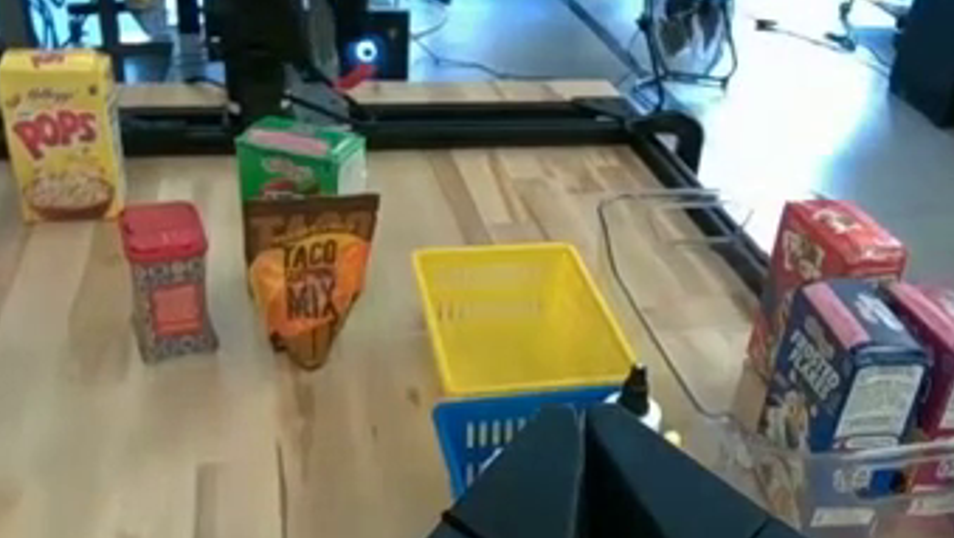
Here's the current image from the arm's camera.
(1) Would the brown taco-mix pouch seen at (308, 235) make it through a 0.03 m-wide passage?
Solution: No.
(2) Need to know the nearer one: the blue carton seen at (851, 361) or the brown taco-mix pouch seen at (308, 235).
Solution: The blue carton.
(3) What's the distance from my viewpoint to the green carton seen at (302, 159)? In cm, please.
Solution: About 57.4 cm.
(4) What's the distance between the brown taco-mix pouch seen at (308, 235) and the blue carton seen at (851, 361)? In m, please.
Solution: About 0.310 m.
